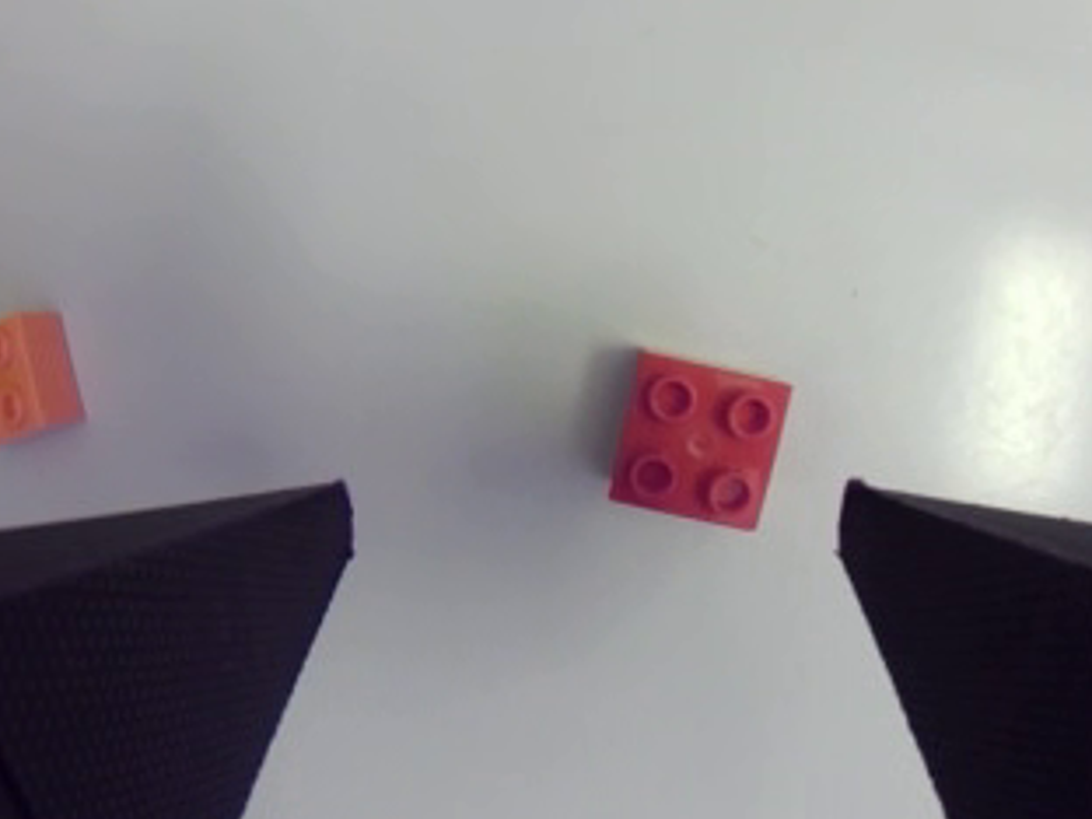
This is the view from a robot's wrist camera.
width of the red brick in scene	1.2 inches
